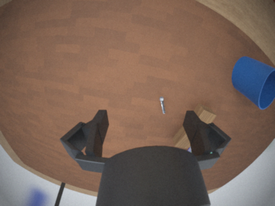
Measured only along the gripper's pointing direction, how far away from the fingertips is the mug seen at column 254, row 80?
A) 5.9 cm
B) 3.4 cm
B
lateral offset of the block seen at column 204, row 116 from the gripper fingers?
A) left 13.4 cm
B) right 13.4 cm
B
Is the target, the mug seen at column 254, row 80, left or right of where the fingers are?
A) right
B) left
A
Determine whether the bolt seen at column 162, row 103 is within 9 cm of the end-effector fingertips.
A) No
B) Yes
A
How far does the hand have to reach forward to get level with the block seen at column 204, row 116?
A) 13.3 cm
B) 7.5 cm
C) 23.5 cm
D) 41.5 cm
B
